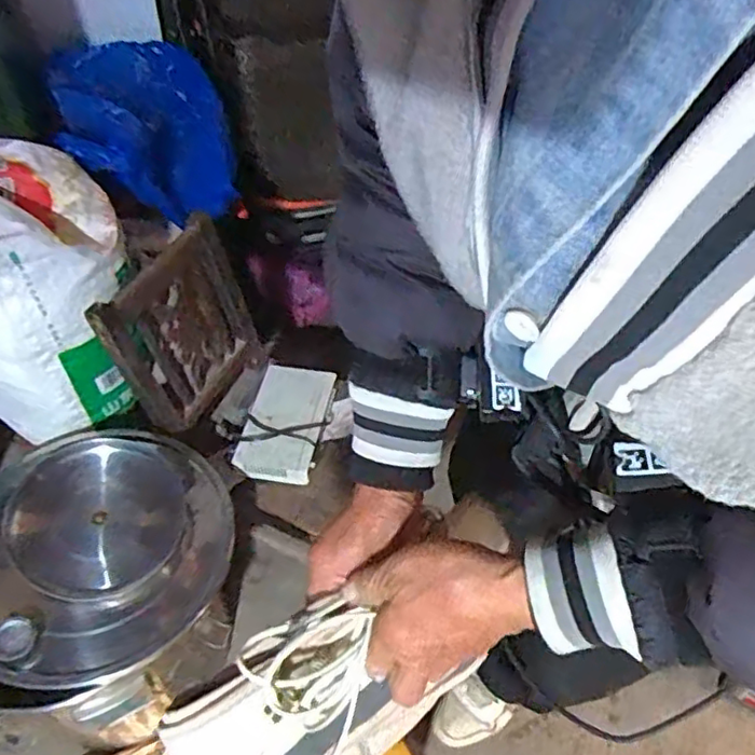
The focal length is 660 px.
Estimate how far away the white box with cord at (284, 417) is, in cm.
112.2
